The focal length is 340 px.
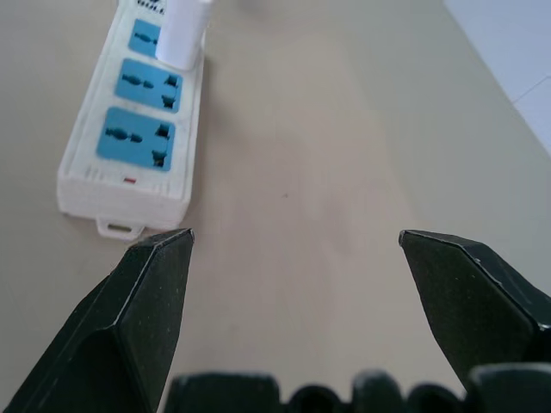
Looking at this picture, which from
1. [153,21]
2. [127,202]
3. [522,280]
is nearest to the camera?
[522,280]

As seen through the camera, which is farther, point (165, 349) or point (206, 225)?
point (206, 225)

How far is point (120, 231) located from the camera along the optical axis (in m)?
0.18

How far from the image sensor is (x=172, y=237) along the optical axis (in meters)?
0.09

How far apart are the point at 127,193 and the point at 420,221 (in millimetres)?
249

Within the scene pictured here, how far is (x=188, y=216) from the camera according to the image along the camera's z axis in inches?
7.98

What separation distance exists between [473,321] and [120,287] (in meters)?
0.07

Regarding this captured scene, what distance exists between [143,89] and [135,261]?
0.15 metres

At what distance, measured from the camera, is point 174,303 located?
0.09 metres

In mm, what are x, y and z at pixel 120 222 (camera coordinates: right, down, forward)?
(-77, 8, 174)

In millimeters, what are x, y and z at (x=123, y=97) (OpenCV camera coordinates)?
(-80, -59, 182)

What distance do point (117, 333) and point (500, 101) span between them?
0.61 metres

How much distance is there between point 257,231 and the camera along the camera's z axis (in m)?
0.22

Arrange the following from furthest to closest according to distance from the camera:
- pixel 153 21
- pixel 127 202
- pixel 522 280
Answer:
1. pixel 153 21
2. pixel 127 202
3. pixel 522 280

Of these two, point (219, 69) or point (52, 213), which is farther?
point (219, 69)

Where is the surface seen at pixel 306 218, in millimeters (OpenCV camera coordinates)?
(25, 8, 249)

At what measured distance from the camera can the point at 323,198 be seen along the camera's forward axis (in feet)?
0.88

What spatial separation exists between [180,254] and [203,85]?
0.20 meters

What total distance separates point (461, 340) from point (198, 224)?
0.16 meters

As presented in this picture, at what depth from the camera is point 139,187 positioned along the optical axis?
0.16m

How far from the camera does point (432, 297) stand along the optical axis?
0.09 meters

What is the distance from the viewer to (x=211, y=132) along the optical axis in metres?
0.25

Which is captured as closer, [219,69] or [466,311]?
[466,311]
